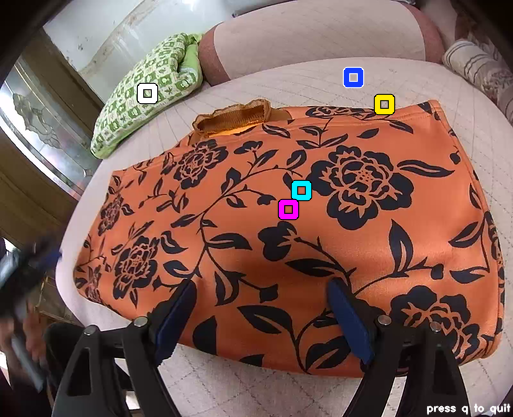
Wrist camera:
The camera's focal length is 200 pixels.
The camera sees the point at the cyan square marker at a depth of 13.7 cm.
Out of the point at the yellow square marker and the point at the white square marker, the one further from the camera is the point at the white square marker.
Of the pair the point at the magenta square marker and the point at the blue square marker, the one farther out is the point at the blue square marker.
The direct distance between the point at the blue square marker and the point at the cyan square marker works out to 29.4 cm.
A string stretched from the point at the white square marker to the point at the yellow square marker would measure 59.4 cm.
